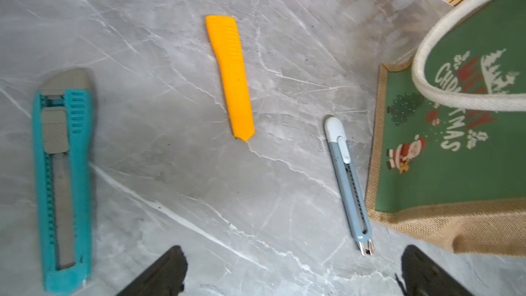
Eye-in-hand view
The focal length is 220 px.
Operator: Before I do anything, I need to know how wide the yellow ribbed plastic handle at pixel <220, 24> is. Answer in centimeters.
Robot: ~2.6 centimetres
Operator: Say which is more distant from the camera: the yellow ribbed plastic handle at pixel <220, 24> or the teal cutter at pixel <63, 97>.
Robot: the yellow ribbed plastic handle
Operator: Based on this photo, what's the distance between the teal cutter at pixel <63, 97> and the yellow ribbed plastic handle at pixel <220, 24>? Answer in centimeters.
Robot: ~15.6 centimetres
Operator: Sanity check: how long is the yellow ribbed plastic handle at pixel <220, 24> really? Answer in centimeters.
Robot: ~13.8 centimetres
